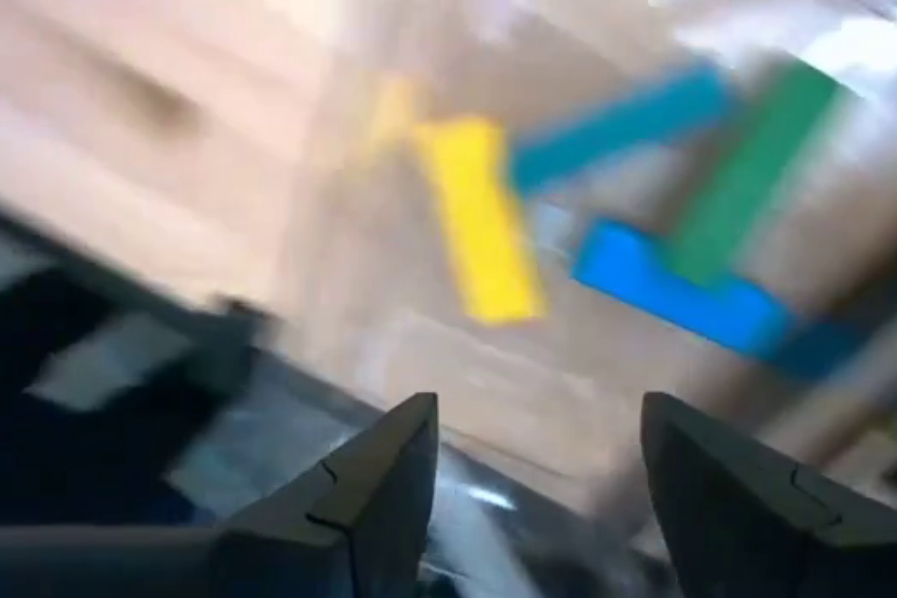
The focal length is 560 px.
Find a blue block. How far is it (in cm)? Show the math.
Position in the image: (676, 106)
Opposite edges: (511, 178), (727, 81)
Size in pixels = √((727 − 511)² + (178 − 81)²) = 237 px
Physical size ≈ 7.3 cm
Depth = focal length × physical size / size in pixels = 560 × 7.3 / 237 = 17.2 cm
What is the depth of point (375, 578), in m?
0.067
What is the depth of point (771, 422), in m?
0.239
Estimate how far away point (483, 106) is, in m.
0.202
